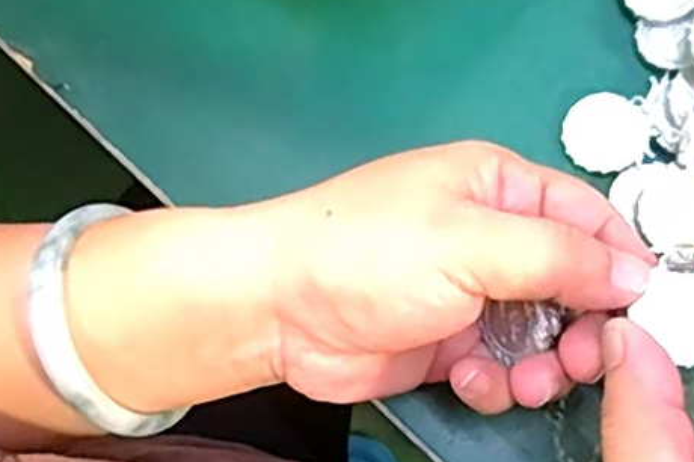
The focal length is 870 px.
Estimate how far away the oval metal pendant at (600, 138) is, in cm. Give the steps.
Opposite edges: (560, 133), (651, 133)
Real span ≈ 3.1 cm
Span in the image = 651 - 560 = 91 px
Depth = focal length · real span / span in the image = 870 · 3.1 / 91 = 29.6 cm
